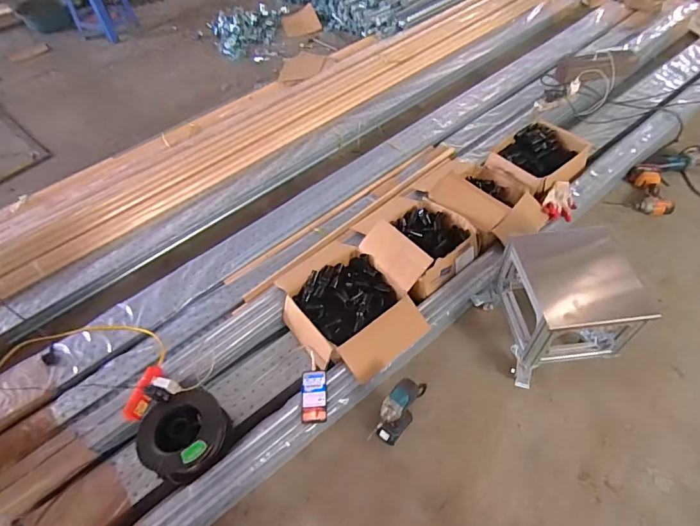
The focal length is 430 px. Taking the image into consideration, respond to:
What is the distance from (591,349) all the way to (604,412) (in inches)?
7.55

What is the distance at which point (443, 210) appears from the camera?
1655 mm

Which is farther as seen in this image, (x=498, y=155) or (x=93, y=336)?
(x=498, y=155)

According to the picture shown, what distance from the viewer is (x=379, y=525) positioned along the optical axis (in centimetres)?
122.7

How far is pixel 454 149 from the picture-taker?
200.7 centimetres

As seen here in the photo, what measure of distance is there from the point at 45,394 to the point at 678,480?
6.412ft

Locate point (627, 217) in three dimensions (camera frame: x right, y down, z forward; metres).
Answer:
(1.175, -0.194, 1.813)

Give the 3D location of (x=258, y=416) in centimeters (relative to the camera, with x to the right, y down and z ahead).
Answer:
(-27.9, 46.9, 130.8)

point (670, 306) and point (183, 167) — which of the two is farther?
point (183, 167)

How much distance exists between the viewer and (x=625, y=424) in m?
1.298

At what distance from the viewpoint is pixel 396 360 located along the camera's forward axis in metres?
1.372

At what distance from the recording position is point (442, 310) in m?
1.467

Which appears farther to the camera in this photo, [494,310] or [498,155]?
[498,155]

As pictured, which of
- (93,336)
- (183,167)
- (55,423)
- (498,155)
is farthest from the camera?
(183,167)

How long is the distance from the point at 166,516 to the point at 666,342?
1710 millimetres

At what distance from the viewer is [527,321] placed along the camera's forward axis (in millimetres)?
1415

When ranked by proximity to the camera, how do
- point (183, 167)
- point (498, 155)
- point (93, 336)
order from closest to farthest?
1. point (93, 336)
2. point (498, 155)
3. point (183, 167)

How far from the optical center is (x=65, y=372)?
1458 millimetres

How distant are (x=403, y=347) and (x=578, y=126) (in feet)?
5.048

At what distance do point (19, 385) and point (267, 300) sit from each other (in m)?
0.832

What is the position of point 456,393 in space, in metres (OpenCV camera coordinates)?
(0.353, 0.434, 1.424)

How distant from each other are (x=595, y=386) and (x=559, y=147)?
1.005 meters

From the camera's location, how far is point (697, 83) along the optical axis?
2142mm
